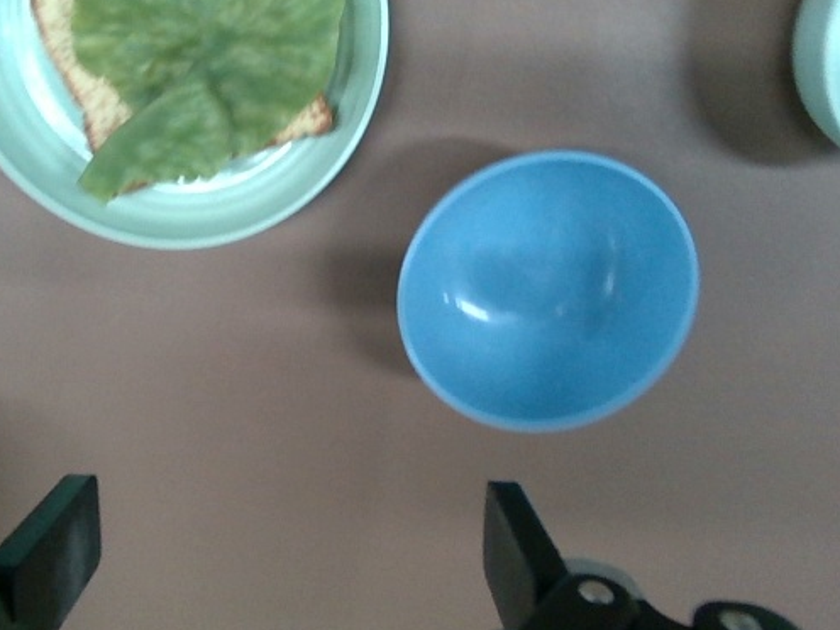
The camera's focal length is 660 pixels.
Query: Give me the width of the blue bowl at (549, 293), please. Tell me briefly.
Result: Around 13.5 cm across.
